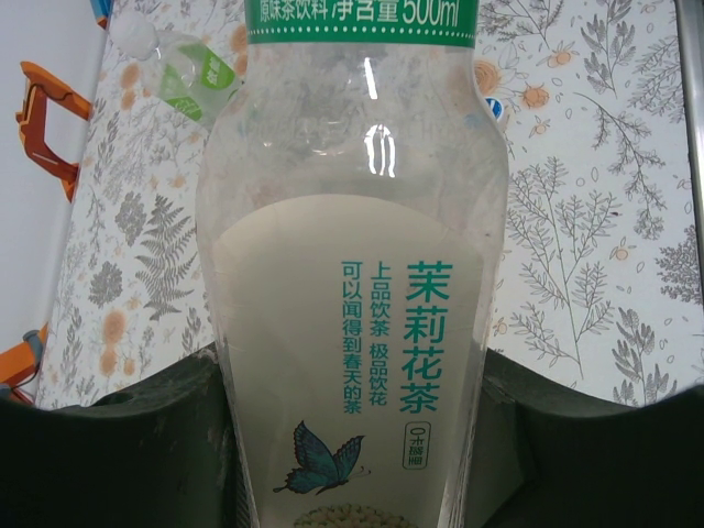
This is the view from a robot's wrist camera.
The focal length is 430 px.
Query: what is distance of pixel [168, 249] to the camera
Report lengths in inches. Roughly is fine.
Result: 20 in
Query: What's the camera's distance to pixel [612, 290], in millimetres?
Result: 305 mm
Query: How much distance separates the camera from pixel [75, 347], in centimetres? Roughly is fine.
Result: 54 cm
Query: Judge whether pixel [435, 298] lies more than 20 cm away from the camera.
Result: No
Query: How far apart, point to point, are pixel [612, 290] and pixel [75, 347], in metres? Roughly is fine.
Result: 0.59 m
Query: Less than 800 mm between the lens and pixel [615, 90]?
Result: Yes
